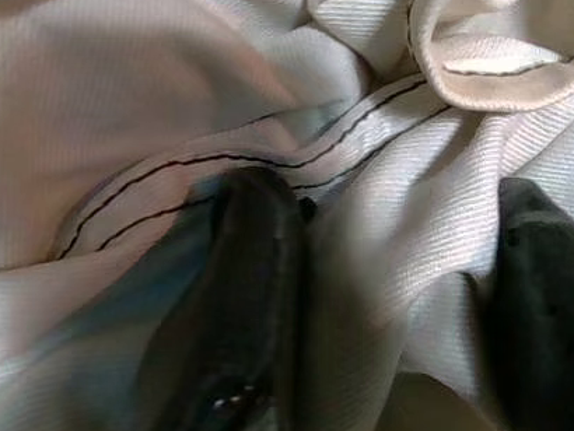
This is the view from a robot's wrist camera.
- Judge whether point x=514, y=27 lies more than 1 inch away from the camera.
- yes
- Range to point x=329, y=279? No need to be exact.
- 3 inches
- Could you estimate how far point x=410, y=291 is from the camera? No need to be exact.
- 3 inches
- How far does point x=51, y=179 lie from the point of view of this shot? No need to be exact.
- 3 inches
